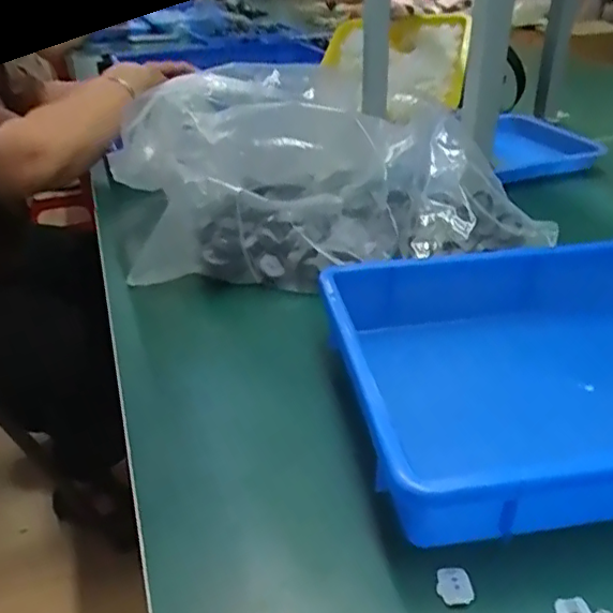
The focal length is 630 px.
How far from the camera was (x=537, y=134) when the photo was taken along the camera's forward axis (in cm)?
109.4

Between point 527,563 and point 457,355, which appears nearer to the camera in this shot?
point 527,563

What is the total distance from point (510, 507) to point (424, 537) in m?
0.049

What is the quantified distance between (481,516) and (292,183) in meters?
0.534

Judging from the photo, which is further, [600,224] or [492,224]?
[600,224]

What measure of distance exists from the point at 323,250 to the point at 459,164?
0.180 meters

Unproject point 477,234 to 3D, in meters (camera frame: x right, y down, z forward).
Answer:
(0.179, -0.076, 0.660)

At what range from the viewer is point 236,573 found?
26.08 inches

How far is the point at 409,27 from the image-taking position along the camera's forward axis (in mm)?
1258

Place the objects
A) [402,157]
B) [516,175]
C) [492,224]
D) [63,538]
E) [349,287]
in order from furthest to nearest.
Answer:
[63,538] → [516,175] → [492,224] → [402,157] → [349,287]

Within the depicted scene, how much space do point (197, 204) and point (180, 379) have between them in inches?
6.95

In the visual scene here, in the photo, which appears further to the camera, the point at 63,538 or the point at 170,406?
the point at 63,538

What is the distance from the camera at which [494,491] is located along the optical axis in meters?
0.321

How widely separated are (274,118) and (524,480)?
0.495 metres

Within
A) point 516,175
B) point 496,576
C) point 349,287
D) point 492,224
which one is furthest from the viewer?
point 516,175

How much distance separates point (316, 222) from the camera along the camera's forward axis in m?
0.649

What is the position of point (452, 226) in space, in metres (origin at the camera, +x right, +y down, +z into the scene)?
(0.143, -0.078, 0.618)

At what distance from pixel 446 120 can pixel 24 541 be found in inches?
46.70

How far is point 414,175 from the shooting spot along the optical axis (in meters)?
0.618

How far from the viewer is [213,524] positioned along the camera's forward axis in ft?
2.184

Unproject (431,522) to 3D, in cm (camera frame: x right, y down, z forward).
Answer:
(6.6, 11.5, 33.6)

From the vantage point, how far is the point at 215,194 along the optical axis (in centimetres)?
59.9

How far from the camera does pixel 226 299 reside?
1.951 ft
